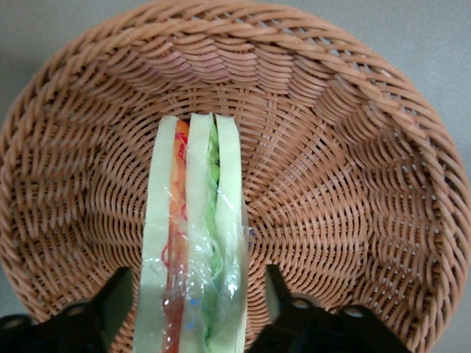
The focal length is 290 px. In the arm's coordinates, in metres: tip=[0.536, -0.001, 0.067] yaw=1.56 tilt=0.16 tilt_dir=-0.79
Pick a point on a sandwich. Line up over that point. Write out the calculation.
Sandwich: pixel (193, 243)
Spot straight below the gripper: (216, 271)
Offset right in the picture ~ -0.007 m
Offset up in the picture ~ 0.029 m
Picture right, in the arm's axes = (cos(yaw), sin(yaw)) = (cos(1.56), sin(1.56)) = (0.011, 1.000)
Picture up, in the arm's axes = (-sin(yaw), cos(yaw)) = (-1.000, 0.011)
Move = offset right * picture right + offset up * picture up = -0.007 * (0.011, 1.000) + 0.029 * (-1.000, 0.011) = (-0.029, -0.007) m
New position = tip + move = (0.536, -0.001) + (-0.029, -0.007) = (0.507, -0.008) m
Length of the move = sqrt((-0.029)**2 + (-0.007)**2) = 0.030 m
Lined up to begin with (within 0.02 m)? 0.030 >= 0.02, so no
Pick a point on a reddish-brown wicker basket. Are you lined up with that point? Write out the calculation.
Reddish-brown wicker basket: pixel (354, 168)
Spot straight below the gripper: (216, 271)
Offset right in the picture ~ 0.084 m
Offset up in the picture ~ 0.051 m
Picture right, in the arm's axes = (cos(yaw), sin(yaw)) = (cos(1.56), sin(1.56)) = (0.011, 1.000)
Picture up, in the arm's axes = (-sin(yaw), cos(yaw)) = (-1.000, 0.011)
Move = offset right * picture right + offset up * picture up = 0.084 * (0.011, 1.000) + 0.051 * (-1.000, 0.011) = (-0.050, 0.085) m
New position = tip + move = (0.536, -0.001) + (-0.050, 0.085) = (0.486, 0.084) m
Length of the move = sqrt((-0.050)**2 + 0.085**2) = 0.099 m
Lined up (within 0.02 m)? 0.099 >= 0.02, so no
